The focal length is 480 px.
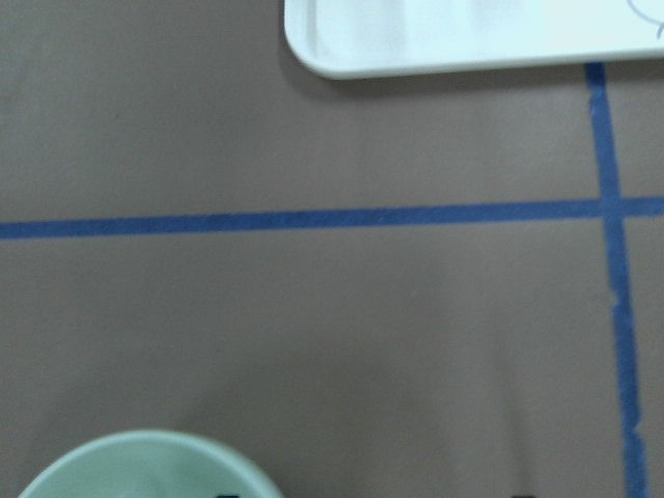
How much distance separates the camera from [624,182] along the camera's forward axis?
0.24 m

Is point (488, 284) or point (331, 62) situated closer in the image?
point (488, 284)

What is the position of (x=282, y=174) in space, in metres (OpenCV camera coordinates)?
(-0.028, -0.040, 0.261)

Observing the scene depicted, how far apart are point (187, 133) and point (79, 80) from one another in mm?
80

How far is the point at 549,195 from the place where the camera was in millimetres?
243

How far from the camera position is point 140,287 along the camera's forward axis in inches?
10.19

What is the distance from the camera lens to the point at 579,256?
23.5cm

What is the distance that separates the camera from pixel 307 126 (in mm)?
265

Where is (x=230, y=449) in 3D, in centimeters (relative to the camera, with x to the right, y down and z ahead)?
(-5.0, 10.0, 23.6)

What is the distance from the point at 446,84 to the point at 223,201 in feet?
0.45

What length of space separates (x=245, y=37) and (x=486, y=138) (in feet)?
0.49

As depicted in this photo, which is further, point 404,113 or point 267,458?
point 404,113

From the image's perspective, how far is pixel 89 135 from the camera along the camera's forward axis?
0.918 ft

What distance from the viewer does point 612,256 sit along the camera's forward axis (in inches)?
9.19

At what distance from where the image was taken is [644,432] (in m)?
0.22

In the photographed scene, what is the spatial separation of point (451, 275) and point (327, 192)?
78mm

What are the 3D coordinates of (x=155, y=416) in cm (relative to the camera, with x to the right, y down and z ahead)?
(-9.1, 8.6, 24.5)

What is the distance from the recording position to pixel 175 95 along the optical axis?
278 mm

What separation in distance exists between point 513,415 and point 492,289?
0.195 ft

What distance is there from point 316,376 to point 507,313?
99 mm

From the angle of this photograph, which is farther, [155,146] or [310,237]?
[155,146]
